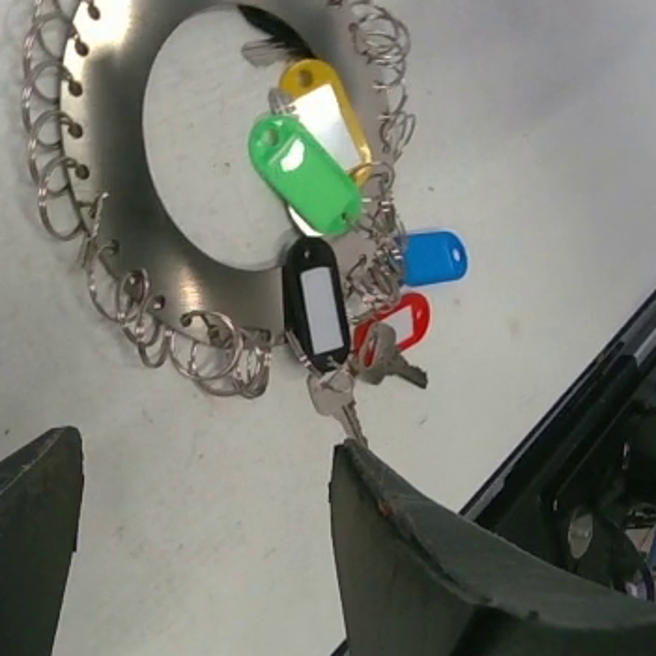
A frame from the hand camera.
Question: Treating the image as a 2D array with row 0 at the bottom, is the green tag at <288, 156> in a higher-numbered row than the silver key at <333, 395>?
Answer: Yes.

Question: A stop to keep the silver key at <333, 395> from being shoved away by the gripper should go on which side of the silver key at <333, 395>, left or right, in the camera's view?
Answer: Right.

